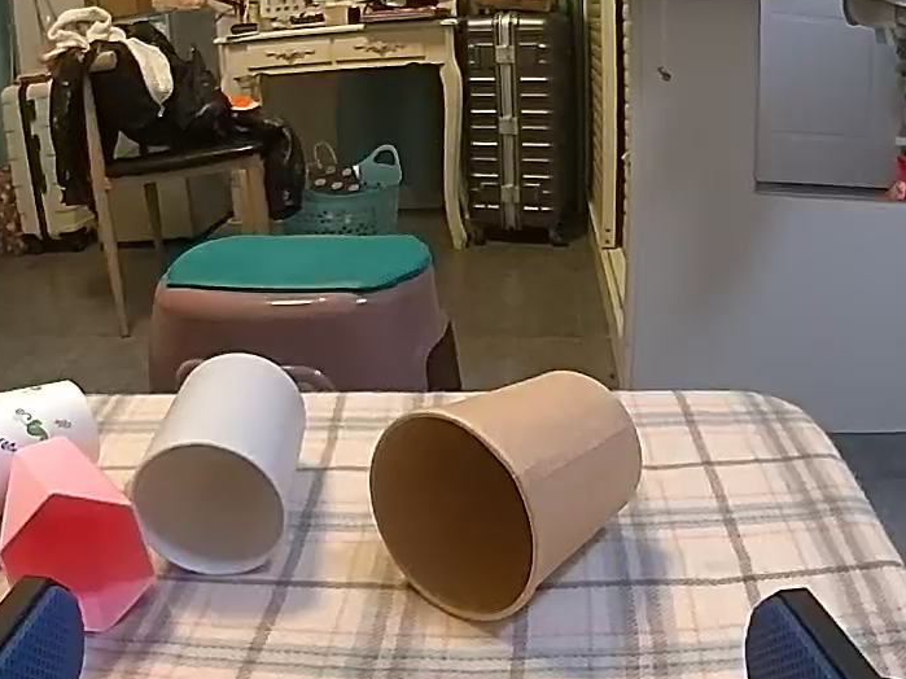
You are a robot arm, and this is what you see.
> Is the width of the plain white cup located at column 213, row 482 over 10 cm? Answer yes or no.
No.
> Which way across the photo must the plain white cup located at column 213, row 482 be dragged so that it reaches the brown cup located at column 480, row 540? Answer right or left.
right
